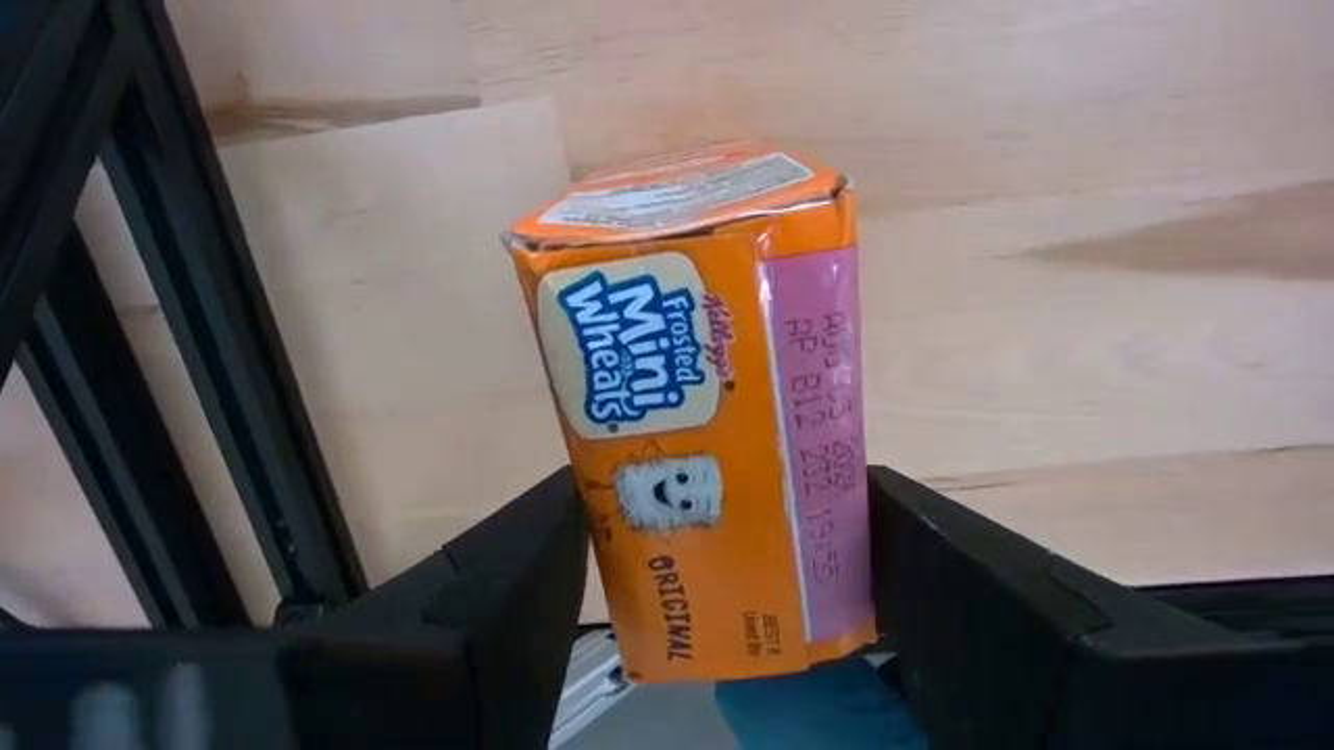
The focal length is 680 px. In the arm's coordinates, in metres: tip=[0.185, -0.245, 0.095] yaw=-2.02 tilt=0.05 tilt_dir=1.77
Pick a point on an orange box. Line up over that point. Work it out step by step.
Orange box: at (699, 407)
Where the gripper would land: (734, 498)
Gap right in the picture ≈ -0.006 m
Gap up in the picture ≈ 0.025 m
Picture right, in the arm's axes = (cos(yaw), sin(yaw)) = (cos(-2.02), sin(-2.02)) = (-0.434, -0.901)
Picture up, in the arm's axes = (-sin(yaw), cos(yaw)) = (0.901, -0.434)
Move = gap right · picture right + gap up · picture up = -0.006 · (-0.434, -0.901) + 0.025 · (0.901, -0.434) = (0.025, -0.005) m
Target = tip + move = (0.185, -0.245) + (0.025, -0.005) = (0.210, -0.250) m
Length of the move = √(0.025² + (-0.005)²) = 0.025 m
Lined up before the move (within 0.02 m)? 0.025 ≥ 0.02, so no
